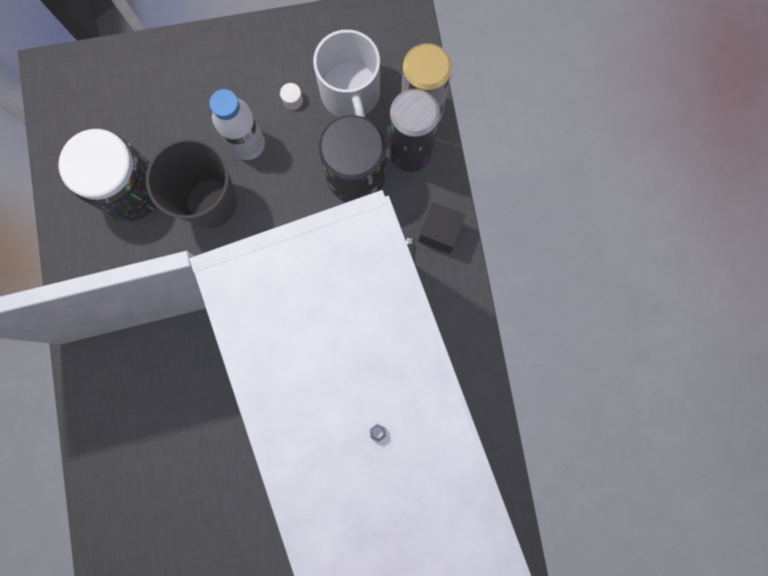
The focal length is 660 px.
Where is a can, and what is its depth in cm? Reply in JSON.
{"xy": [353, 157], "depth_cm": 72.5}
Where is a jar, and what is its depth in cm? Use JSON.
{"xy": [106, 174], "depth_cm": 72.4}
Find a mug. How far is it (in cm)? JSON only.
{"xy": [348, 70], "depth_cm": 85.0}
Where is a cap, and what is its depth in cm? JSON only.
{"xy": [291, 96], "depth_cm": 82.5}
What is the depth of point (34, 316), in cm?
61.9
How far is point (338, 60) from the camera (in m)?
0.839
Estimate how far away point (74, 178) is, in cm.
72.3
